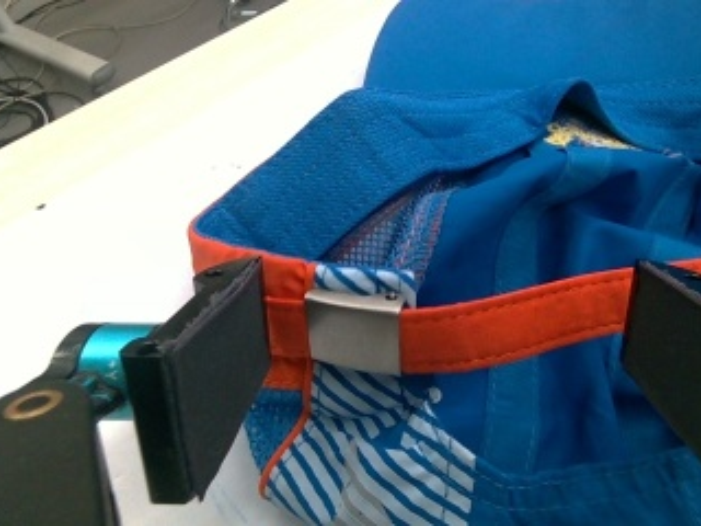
Edge to edge, the dull metal buckle spans 1.8 centimeters.
From the viewpoint of this photo, the dull metal buckle is 9.5 centimeters away.
A straight line from the dull metal buckle located at (358,329) to the orange back strap located at (504,323) would be 2.9 centimeters long.
From where the picture was taken, the orange back strap is about 9.5 centimeters away.
